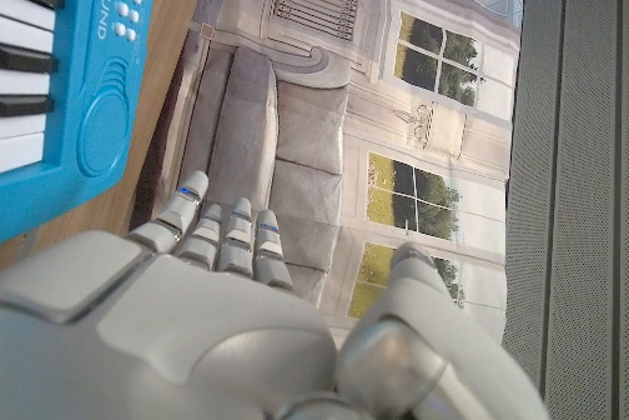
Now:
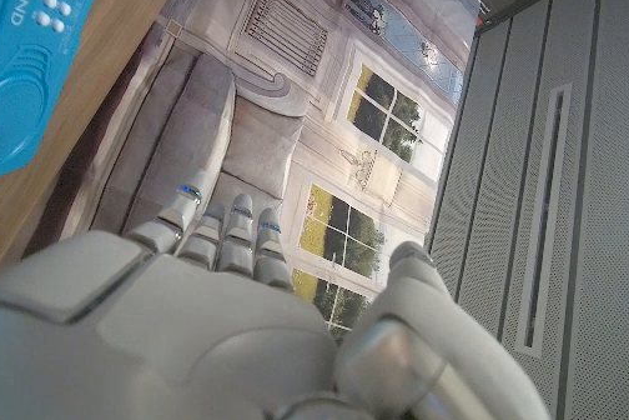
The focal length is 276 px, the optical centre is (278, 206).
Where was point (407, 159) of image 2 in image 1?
[470, 103]
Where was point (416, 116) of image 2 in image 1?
[473, 53]
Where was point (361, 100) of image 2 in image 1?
[406, 51]
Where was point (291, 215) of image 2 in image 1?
[353, 189]
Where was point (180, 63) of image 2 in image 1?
[218, 63]
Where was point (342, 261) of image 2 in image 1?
[416, 227]
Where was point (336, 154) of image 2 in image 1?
[389, 116]
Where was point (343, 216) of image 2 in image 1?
[409, 180]
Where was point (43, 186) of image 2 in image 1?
[125, 206]
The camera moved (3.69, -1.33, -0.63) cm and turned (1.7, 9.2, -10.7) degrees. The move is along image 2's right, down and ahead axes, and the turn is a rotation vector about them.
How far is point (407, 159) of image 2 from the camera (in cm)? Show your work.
Match in image 1: (470, 103)
Lens distortion: small, but non-square pixels can throw off triangulation
Depth ≈ 79.8 cm
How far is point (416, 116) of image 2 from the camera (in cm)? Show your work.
Match in image 1: (473, 53)
Lens distortion: small, but non-square pixels can throw off triangulation
Depth ≈ 81.8 cm
